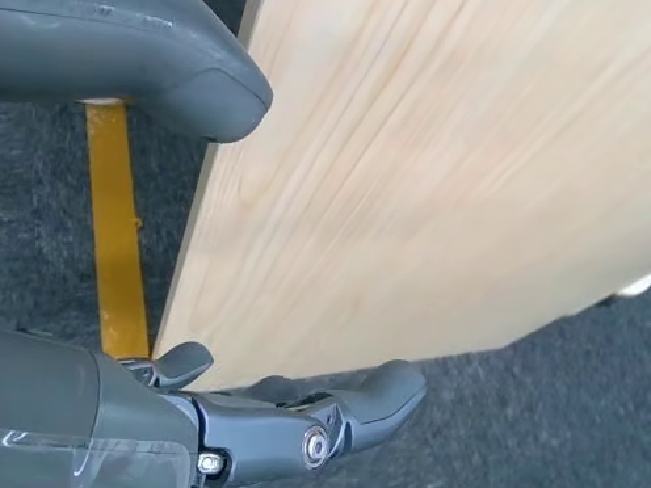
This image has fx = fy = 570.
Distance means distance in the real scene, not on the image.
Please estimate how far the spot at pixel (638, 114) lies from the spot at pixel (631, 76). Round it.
About 5 cm apart.
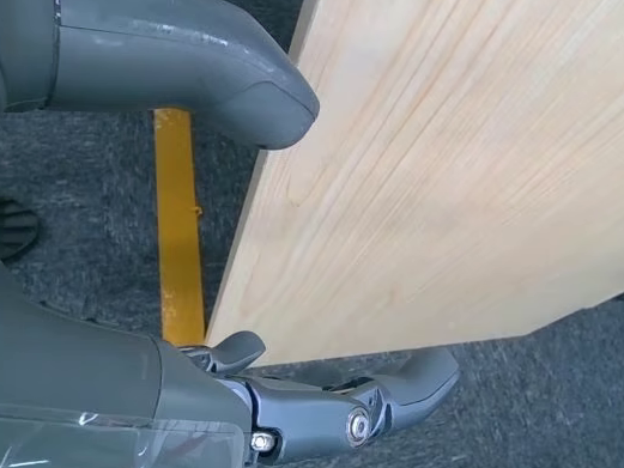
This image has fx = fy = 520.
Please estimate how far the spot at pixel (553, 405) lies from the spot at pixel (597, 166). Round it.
About 62 cm apart.
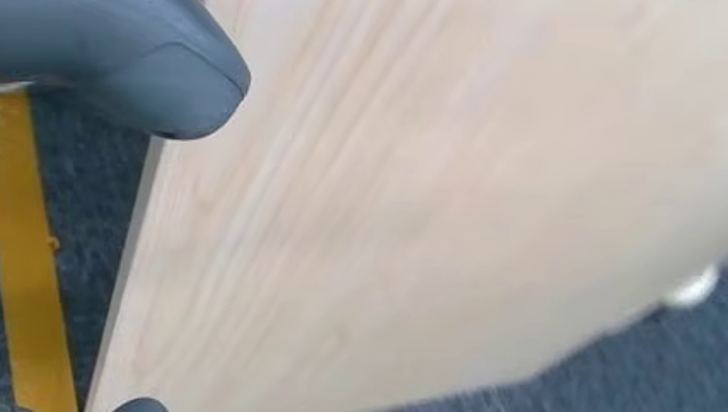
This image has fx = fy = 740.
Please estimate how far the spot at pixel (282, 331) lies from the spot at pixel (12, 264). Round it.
About 44 cm apart.
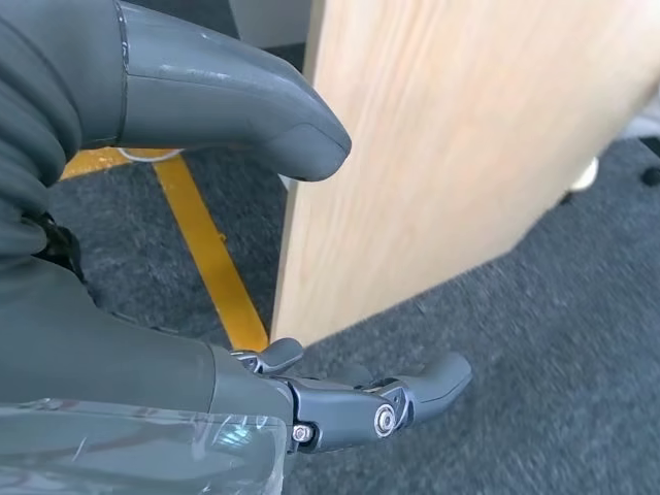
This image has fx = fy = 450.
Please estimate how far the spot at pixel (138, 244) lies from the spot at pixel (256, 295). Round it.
About 25 cm apart.
